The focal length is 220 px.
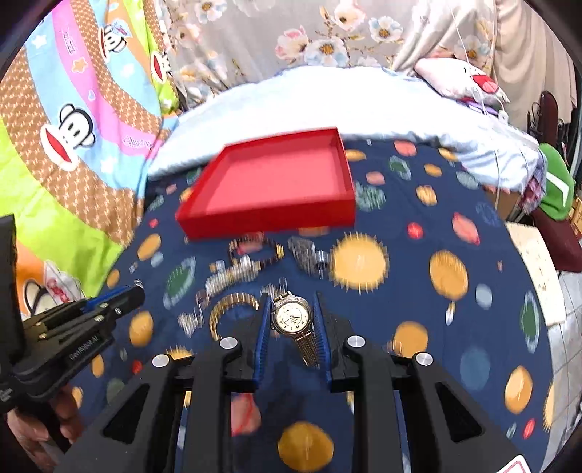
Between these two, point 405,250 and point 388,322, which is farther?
point 405,250

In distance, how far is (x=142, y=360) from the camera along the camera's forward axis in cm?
20.1

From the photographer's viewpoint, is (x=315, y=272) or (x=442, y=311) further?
(x=315, y=272)

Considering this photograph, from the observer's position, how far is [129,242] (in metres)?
0.363

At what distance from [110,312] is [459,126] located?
71.3 centimetres

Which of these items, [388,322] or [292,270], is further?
[292,270]

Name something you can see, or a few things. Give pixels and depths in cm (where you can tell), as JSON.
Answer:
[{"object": "dark beaded bracelet", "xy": [254, 249]}, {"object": "floral curtain", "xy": [291, 32]}, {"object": "gold-and-silver wristwatch", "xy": [293, 316], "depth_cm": 10.9}]

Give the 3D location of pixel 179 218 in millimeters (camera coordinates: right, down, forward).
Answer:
(-154, -36, 279)

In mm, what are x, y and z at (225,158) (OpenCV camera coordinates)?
(-143, -185, 444)

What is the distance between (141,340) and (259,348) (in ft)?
0.809

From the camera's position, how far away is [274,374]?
0.594 ft

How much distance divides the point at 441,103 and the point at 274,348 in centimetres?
87.5

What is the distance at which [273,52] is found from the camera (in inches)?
32.52

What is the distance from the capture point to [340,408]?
5.87 inches

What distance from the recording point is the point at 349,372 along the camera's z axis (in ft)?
0.207

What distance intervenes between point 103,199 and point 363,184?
0.584 metres

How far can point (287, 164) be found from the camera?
0.413 meters

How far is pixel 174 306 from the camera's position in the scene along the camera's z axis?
0.248 m
